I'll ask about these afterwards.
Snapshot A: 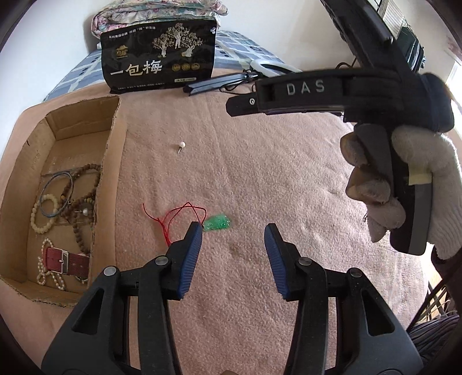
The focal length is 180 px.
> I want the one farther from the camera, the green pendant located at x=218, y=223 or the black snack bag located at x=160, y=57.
That would be the black snack bag.
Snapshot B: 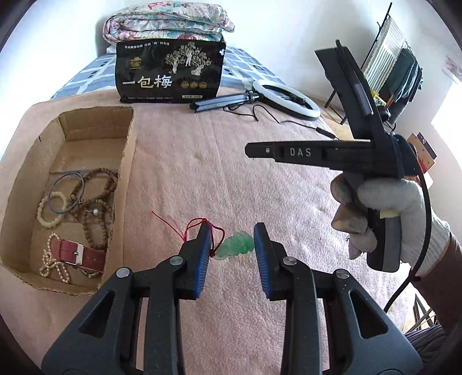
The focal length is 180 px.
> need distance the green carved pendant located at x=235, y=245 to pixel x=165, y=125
Estimated: 280 mm.
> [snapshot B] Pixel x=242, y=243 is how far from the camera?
115 mm, roughly.
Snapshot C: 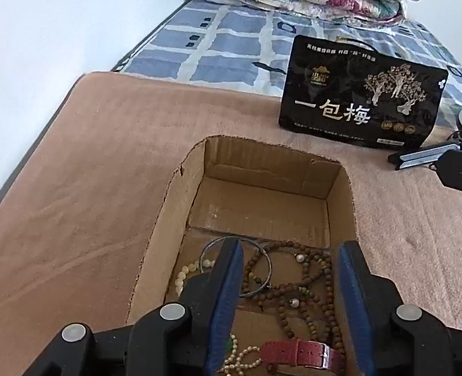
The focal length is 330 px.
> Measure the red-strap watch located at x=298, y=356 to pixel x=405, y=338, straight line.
Close to 172 mm.
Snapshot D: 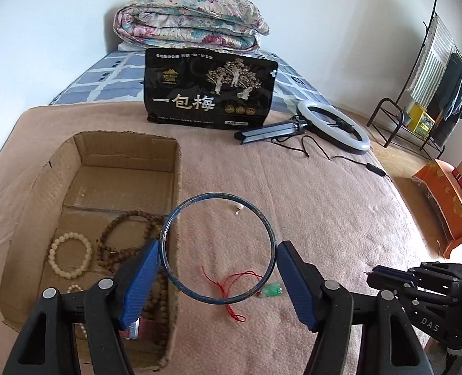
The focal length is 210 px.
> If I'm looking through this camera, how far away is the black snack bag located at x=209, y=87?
Looks like 341 mm.
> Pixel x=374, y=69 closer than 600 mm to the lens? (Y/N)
N
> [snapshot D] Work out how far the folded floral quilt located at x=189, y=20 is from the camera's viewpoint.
Approximately 718 mm.
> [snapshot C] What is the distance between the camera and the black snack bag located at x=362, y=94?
Maybe 436 mm.
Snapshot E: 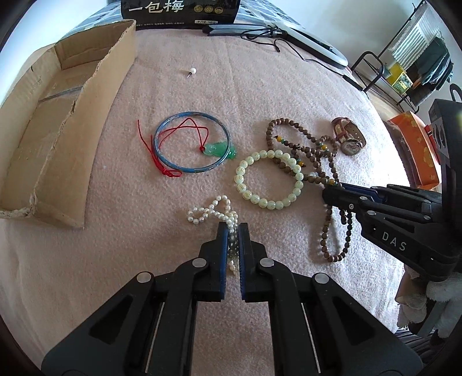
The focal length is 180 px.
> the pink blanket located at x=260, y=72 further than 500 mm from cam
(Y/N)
N
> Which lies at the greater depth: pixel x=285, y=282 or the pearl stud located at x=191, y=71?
That would be the pearl stud located at x=191, y=71.
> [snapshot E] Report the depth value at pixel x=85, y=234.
About 103 mm from the camera.
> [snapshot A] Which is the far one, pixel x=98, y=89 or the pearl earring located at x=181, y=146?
The more distant is pixel x=98, y=89.
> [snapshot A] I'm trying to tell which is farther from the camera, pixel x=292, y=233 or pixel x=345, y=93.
Pixel x=292, y=233 is the farther one.
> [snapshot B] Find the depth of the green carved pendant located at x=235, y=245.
The camera is 114 mm from the green carved pendant located at x=235, y=245.
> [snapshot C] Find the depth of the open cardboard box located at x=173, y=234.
The open cardboard box located at x=173, y=234 sits about 319 mm away.
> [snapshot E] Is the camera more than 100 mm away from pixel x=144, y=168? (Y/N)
Y
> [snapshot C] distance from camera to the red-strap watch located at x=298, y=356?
210 mm.
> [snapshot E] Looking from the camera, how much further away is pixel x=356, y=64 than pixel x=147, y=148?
Pixel x=356, y=64 sits 1061 mm further back.
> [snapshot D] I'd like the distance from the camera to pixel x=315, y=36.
1208 mm or so.
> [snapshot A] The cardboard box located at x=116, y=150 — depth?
Estimated at 177 mm.
